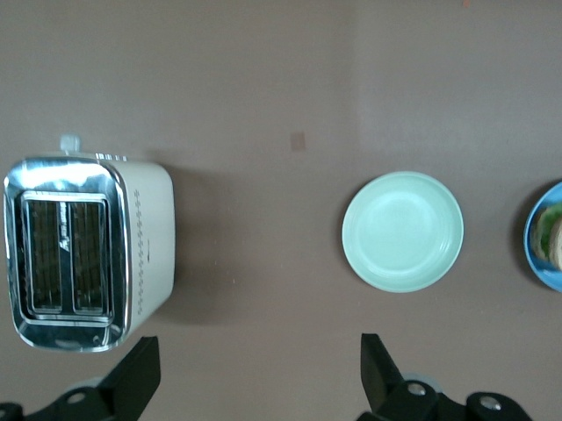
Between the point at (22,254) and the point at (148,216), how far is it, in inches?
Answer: 6 inches
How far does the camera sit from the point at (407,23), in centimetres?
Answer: 54 centimetres
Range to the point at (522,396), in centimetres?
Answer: 61 centimetres
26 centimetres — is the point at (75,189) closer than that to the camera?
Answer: no
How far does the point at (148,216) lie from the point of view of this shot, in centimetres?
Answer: 47 centimetres
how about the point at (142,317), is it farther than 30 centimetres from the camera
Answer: yes
